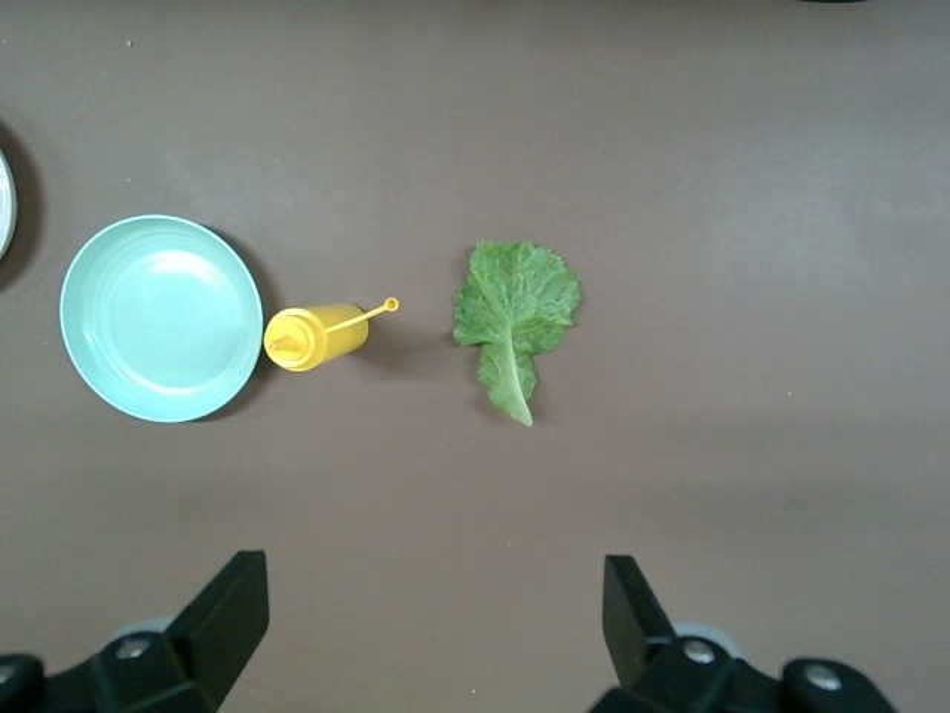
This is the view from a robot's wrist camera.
Input: Looking at the picture, what's the actual width of the mint-green plate @ (159, 300)?
Output: Maybe 19.5 centimeters.
Input: How far away from the viewer does the leaf sit?
Output: Estimated at 53.7 centimeters.
Input: Estimate the distance that separates the leaf @ (520, 296) and the mint-green plate @ (159, 300).
Output: I get 35.4 centimeters.
